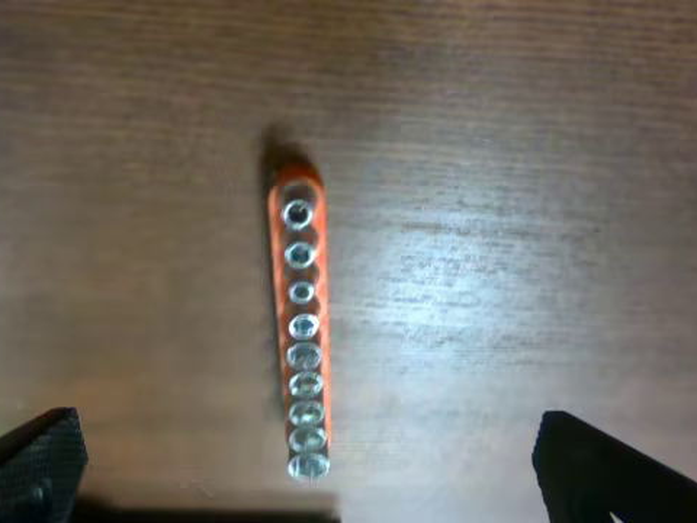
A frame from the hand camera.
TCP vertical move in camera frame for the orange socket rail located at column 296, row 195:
up
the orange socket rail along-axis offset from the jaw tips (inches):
2
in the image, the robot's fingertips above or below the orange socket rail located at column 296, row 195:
below
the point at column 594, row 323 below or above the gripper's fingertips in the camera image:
above
